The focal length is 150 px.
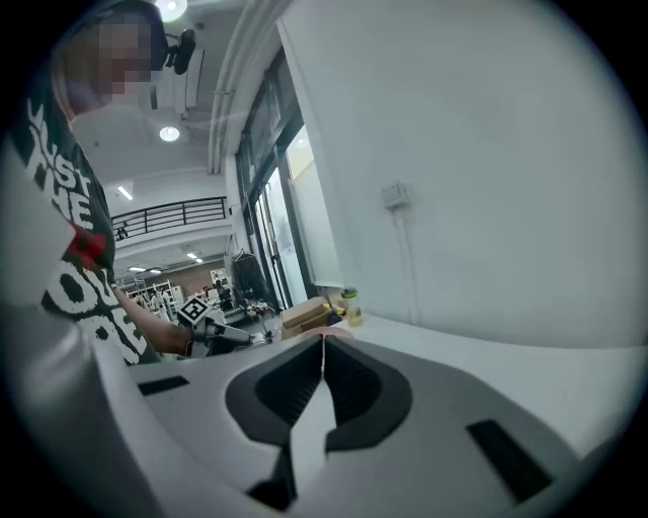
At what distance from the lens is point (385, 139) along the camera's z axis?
0.47 metres

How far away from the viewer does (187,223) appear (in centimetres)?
352.6

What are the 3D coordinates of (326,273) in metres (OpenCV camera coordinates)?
(0.011, 0.153, 1.550)

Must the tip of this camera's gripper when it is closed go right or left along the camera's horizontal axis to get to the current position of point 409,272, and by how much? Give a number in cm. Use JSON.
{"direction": "right", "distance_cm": 32.8}

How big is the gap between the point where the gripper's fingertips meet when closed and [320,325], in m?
0.78

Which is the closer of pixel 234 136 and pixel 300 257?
pixel 300 257

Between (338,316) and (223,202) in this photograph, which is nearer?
(338,316)

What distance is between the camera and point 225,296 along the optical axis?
3.91 m

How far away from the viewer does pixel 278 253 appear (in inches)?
90.76

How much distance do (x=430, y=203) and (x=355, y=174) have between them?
1.137ft

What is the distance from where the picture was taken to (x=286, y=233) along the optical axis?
77.34 inches

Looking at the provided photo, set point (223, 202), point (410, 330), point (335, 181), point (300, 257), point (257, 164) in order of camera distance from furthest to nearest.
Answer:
point (223, 202) > point (257, 164) > point (300, 257) > point (335, 181) > point (410, 330)

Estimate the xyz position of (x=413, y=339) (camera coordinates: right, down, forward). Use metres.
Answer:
(0.299, 0.275, 0.440)

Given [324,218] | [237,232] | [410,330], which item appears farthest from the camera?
[237,232]

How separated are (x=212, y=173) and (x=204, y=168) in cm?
33.9

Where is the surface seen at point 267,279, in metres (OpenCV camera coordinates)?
(-1.182, 0.431, 2.995)

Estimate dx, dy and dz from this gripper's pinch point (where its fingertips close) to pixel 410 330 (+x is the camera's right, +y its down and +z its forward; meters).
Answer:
(0.323, 0.213, 0.386)

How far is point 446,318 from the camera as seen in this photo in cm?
44.6

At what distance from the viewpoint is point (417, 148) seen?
40.0 cm

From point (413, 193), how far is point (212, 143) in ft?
17.20

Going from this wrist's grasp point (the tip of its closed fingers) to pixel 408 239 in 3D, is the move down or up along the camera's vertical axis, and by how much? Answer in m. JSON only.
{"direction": "up", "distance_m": 0.125}

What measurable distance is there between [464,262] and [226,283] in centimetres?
550.1

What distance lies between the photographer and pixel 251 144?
8.671 feet

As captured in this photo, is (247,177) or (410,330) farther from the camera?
(247,177)

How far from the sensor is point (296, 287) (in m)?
2.10

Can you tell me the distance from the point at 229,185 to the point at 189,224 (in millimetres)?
1659

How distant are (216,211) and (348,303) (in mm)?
5241
